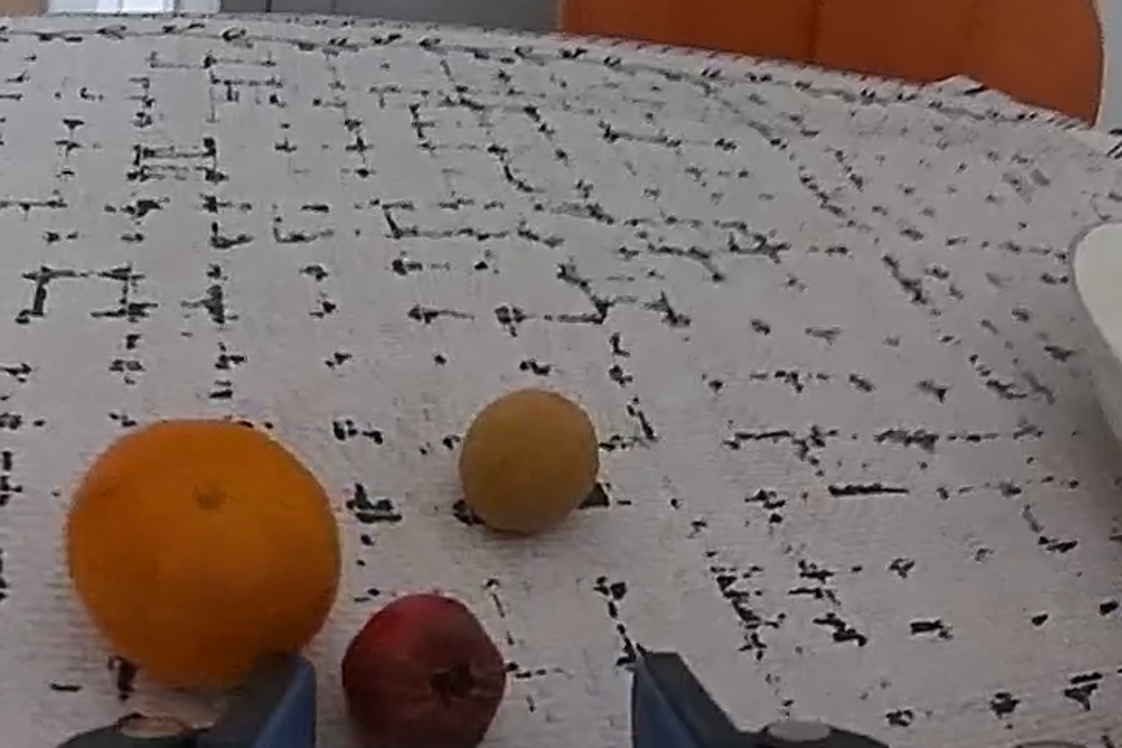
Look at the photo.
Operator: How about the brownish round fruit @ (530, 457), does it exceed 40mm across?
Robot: no
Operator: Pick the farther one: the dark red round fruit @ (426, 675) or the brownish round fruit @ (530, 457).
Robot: brownish round fruit
